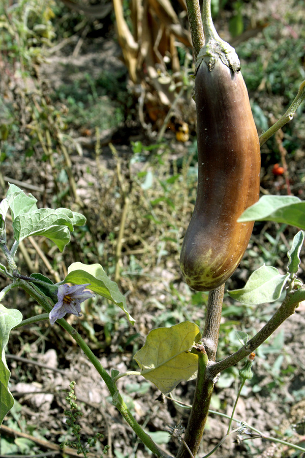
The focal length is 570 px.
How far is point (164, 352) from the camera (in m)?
0.562
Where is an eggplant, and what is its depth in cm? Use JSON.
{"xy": [220, 178], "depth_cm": 47.7}
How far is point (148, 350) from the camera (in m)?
0.567
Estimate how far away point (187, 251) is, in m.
0.492
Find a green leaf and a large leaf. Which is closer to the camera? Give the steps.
Green leaf: pixel (169, 355), depth ≈ 55.9 cm
Large leaf: pixel (48, 225), depth ≈ 50.5 cm
Depths: 50.5 < 55.9
Answer: large leaf
